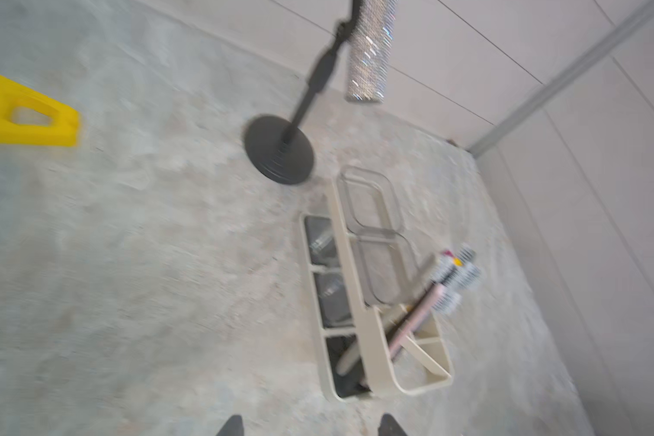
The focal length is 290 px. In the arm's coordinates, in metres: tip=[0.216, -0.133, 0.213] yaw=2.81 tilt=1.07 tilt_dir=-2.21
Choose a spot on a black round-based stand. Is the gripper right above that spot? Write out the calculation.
Black round-based stand: at (283, 161)
Where the gripper would land: (200, 433)
Offset right in the picture ≈ 0.051 m
Offset up in the picture ≈ 0.312 m
Picture right, in the arm's axes = (cos(yaw), sin(yaw)) = (cos(2.81), sin(2.81)) = (-0.946, 0.326)
Picture up, in the arm's axes = (-sin(yaw), cos(yaw)) = (-0.326, -0.946)
Move = offset right * picture right + offset up * picture up = 0.051 * (-0.946, 0.326) + 0.312 * (-0.326, -0.946) = (-0.150, -0.279) m
Target = tip + move = (0.216, -0.133) + (-0.150, -0.279) = (0.066, -0.412) m
Distance to move = sqrt((-0.150)^2 + (-0.279)^2) = 0.317 m
Lined up (within 0.02 m)? 0.317 >= 0.02, so no
